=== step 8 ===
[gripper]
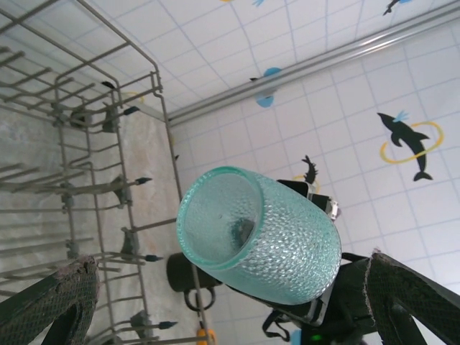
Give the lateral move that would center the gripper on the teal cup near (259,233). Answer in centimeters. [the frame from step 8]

1.2 centimeters right

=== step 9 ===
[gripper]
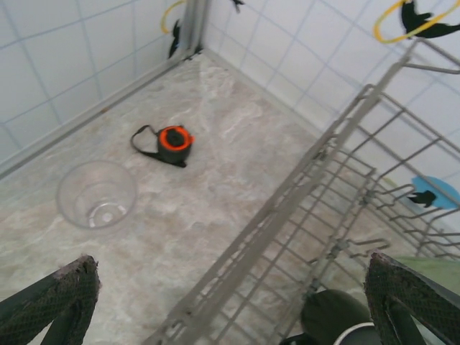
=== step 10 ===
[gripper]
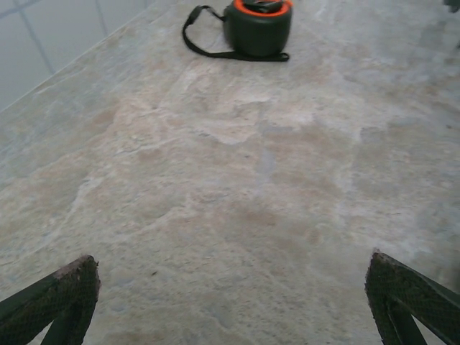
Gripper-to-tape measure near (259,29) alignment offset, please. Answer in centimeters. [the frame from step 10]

2.2 centimeters right and 7.2 centimeters up

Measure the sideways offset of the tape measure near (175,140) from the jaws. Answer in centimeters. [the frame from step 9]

8.4 centimeters left

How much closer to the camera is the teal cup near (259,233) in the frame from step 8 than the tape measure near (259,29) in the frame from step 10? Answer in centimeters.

9.0 centimeters

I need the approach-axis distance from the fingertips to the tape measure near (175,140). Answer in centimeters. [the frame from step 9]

33.1 centimeters

